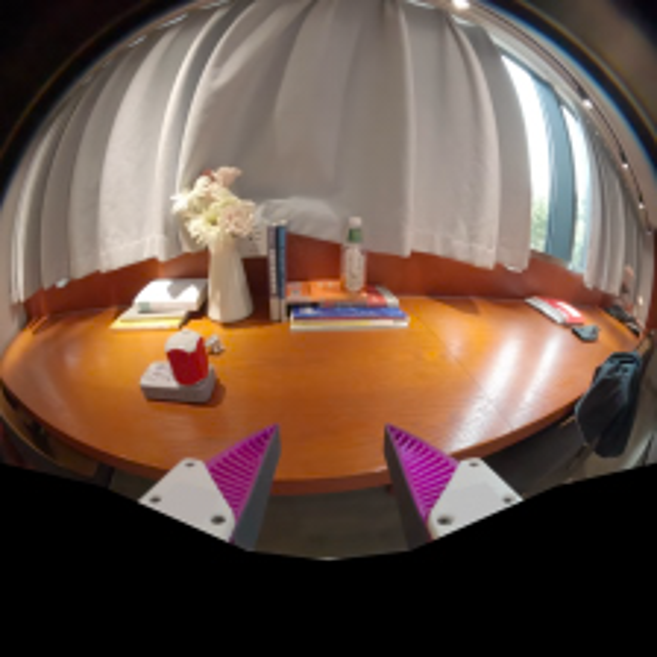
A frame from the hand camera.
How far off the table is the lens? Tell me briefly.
The camera is at 29.0 cm.
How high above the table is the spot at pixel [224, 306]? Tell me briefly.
Its height is 4.6 cm.
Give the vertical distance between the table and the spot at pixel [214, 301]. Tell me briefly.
It's 5.7 cm up.
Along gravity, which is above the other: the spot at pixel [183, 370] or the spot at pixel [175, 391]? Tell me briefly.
It's the spot at pixel [183, 370].
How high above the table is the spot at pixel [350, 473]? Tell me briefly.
It's 0.0 cm up.
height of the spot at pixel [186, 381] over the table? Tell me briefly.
It's 4.6 cm up.
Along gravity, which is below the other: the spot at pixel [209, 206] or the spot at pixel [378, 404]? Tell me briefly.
The spot at pixel [378, 404] is lower.
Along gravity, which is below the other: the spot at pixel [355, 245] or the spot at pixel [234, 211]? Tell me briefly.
It's the spot at pixel [355, 245].
